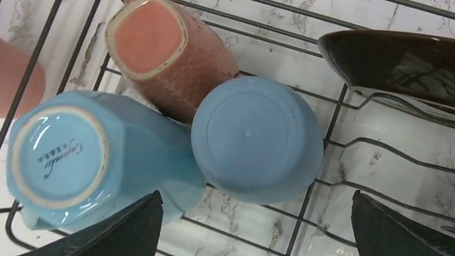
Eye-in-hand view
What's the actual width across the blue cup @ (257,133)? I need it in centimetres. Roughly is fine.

6 centimetres

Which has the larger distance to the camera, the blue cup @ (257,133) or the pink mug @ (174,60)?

the pink mug

